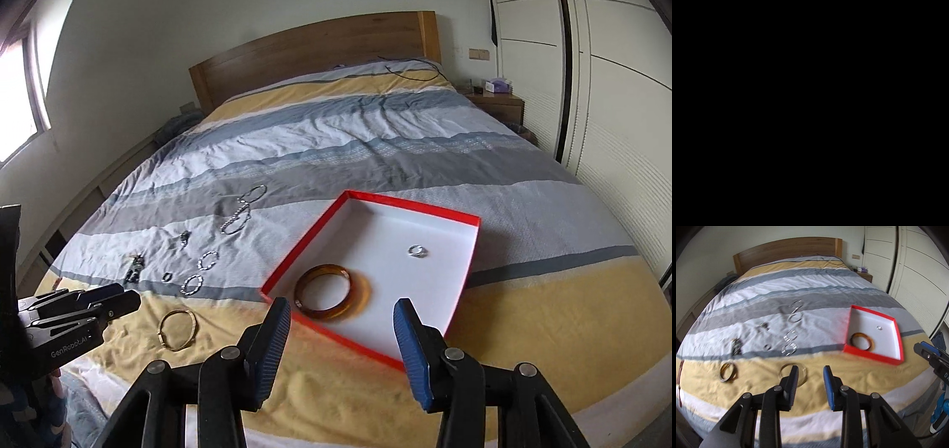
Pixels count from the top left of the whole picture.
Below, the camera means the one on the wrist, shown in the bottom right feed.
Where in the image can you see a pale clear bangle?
[804,373]

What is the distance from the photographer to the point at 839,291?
1.773 feet

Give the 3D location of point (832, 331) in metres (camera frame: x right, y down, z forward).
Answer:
(0.074, -0.031, 0.345)

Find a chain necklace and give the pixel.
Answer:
[795, 311]

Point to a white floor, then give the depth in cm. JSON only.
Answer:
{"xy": [884, 344], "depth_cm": 30.6}

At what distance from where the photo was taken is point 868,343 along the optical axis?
12.16 inches

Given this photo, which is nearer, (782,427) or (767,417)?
(767,417)

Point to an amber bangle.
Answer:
(869, 340)

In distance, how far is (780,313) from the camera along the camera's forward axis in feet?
1.370

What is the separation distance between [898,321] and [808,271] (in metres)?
0.916

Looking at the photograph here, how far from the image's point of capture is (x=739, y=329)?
0.364 metres

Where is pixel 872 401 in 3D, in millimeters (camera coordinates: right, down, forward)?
(45, 44, 58)

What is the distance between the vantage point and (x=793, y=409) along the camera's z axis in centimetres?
19.6

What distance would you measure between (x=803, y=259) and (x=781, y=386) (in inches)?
62.21

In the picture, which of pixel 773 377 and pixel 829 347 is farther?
pixel 829 347

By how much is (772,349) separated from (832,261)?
56.71 inches

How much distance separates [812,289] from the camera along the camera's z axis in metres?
0.572

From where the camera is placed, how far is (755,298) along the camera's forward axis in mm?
550

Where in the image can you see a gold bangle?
[721, 374]

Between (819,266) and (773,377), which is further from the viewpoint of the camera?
(819,266)

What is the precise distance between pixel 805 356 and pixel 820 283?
1.879ft

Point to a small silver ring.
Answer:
(878, 328)

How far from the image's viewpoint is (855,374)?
24.9cm
